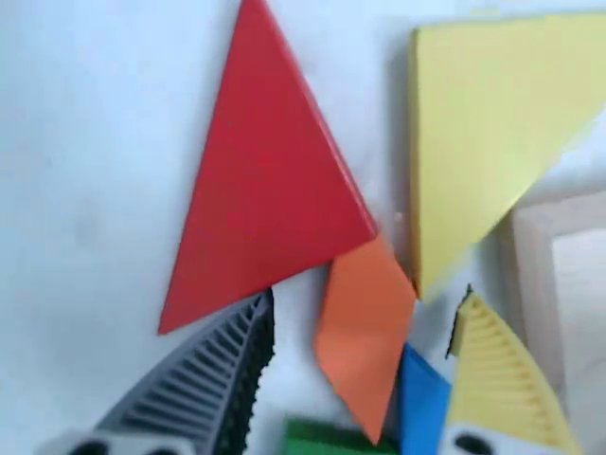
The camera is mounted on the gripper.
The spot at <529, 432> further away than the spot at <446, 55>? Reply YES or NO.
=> NO
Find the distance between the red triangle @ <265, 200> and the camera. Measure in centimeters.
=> 11.1cm
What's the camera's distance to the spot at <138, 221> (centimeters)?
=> 11.8cm
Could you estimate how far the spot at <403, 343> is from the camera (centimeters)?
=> 12.0cm
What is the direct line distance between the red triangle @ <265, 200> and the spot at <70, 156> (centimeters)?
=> 5.3cm
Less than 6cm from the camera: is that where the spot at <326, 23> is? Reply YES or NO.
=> NO
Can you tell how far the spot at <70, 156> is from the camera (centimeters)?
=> 11.4cm
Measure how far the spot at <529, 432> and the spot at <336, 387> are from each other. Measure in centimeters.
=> 5.8cm
